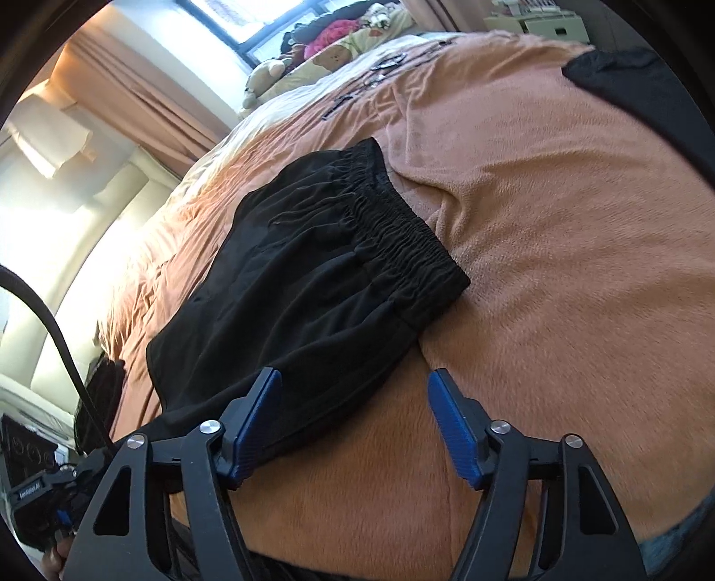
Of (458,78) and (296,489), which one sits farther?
(458,78)

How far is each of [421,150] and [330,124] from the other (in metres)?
0.274

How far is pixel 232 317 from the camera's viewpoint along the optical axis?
192 millimetres

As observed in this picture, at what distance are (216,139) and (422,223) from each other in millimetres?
1738

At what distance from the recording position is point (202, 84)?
42.97 inches

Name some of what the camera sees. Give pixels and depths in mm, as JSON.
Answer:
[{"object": "elastic waistband", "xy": [402, 233], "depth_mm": 169}]

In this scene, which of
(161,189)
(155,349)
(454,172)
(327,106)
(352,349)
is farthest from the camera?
(161,189)

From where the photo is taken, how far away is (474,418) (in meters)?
0.079

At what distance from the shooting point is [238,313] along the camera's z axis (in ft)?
0.628

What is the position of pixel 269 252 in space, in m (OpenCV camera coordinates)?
(-0.076, -0.049, 0.247)

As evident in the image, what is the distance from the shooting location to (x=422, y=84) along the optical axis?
12.68 inches

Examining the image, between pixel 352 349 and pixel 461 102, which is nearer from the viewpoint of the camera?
pixel 352 349

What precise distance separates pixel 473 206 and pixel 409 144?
5.53 inches

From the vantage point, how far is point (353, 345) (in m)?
0.142

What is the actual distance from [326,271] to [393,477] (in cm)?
12.3

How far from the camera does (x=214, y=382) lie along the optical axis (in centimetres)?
18.2

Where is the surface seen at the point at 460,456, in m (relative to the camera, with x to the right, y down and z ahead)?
(0.031, 0.044, 0.074)

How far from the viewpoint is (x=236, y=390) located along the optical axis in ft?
0.505
